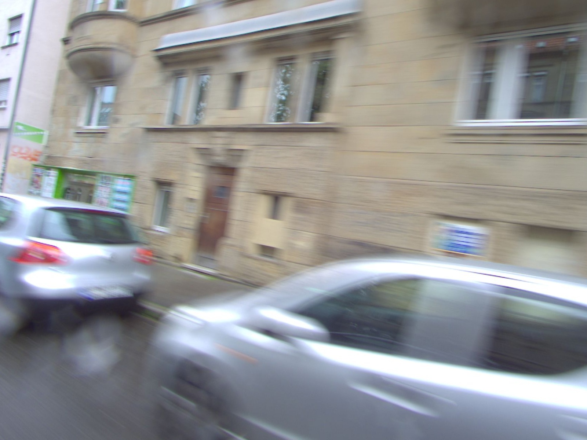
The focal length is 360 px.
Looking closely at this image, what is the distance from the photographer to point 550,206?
4990 mm

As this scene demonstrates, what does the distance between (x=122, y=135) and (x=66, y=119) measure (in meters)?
3.60

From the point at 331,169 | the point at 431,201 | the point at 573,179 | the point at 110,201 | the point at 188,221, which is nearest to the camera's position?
the point at 573,179

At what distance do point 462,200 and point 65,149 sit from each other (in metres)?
12.9

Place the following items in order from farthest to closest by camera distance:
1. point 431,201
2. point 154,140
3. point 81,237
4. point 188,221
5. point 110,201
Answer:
point 110,201 → point 154,140 → point 188,221 → point 431,201 → point 81,237

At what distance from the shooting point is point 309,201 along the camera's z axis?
23.2 feet

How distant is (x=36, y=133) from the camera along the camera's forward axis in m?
13.3

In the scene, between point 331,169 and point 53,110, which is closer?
point 331,169

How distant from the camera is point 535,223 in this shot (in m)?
5.06

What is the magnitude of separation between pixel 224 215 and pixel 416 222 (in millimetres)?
4551

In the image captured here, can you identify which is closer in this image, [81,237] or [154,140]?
[81,237]

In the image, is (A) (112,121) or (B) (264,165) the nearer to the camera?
(B) (264,165)

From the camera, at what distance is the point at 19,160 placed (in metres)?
15.7

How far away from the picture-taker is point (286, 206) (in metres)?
7.45

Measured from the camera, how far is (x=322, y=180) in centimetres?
696

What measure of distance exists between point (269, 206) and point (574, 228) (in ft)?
17.3

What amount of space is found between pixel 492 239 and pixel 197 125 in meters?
6.96

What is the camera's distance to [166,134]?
32.0 feet

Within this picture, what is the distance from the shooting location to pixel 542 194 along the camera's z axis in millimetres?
5057

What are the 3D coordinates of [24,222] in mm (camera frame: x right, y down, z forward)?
(-2891, 28, 4037)

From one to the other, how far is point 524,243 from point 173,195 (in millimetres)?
7656

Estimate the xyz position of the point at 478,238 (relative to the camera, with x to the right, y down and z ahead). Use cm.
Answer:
(291, 27, 555)

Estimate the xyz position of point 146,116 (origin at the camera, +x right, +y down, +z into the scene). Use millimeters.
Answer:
(-4180, -2838, 10650)
